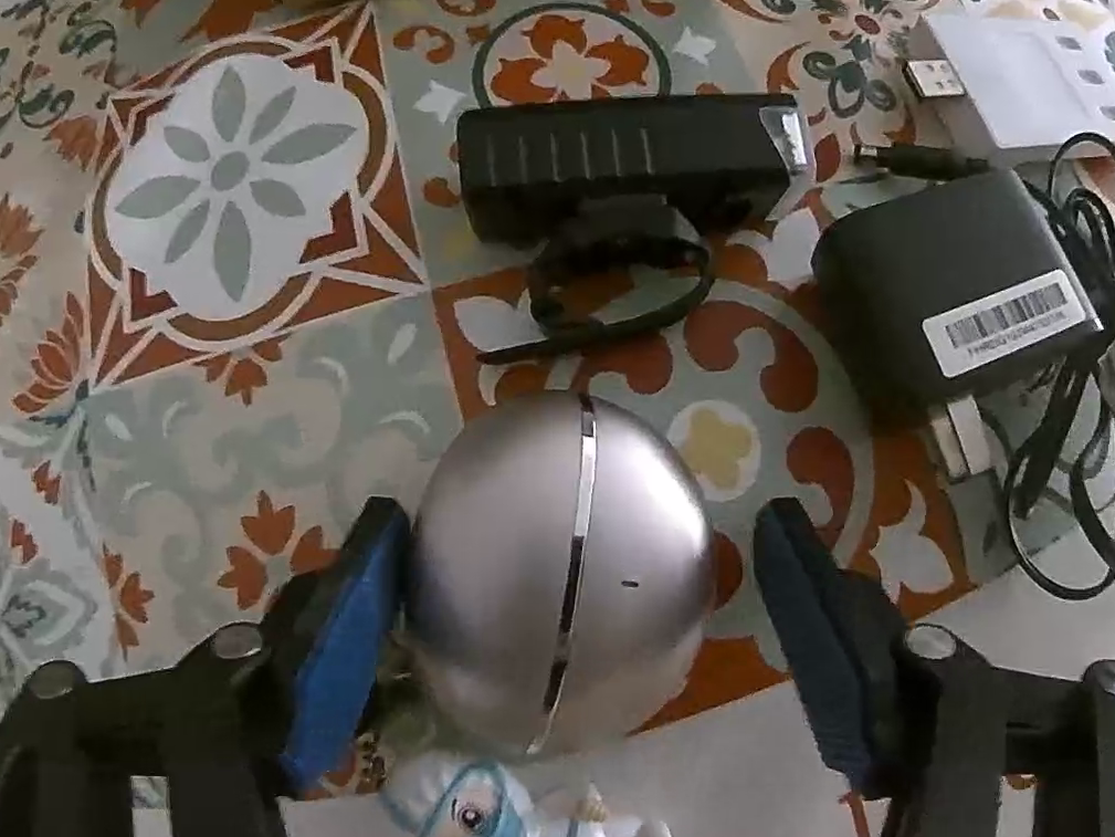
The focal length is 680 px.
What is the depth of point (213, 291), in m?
0.146
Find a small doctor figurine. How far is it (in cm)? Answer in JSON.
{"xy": [474, 822], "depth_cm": 8.9}
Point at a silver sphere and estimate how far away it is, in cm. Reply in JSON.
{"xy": [560, 562], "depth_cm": 9.9}
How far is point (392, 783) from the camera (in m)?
0.094
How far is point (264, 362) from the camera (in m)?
0.140
